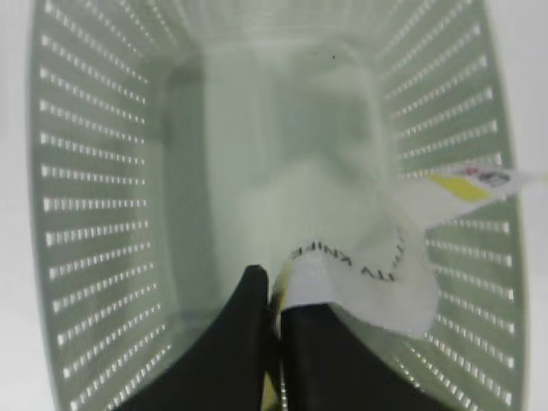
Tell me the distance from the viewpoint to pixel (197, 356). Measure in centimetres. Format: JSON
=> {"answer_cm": 7.4}
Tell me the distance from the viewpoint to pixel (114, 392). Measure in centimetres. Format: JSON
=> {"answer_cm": 16.9}
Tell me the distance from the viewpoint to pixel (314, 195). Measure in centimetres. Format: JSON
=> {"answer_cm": 21.7}
